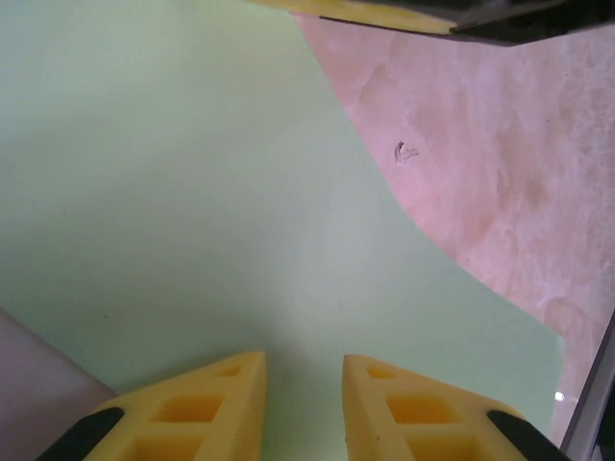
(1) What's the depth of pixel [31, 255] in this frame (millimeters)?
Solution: about 68 mm
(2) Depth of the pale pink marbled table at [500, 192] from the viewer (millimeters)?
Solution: about 181 mm
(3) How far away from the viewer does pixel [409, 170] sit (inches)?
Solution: about 5.4 in
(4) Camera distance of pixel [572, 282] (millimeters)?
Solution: about 244 mm
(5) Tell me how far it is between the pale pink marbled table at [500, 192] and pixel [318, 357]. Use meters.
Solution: about 0.127 m
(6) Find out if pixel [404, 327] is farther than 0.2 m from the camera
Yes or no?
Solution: no
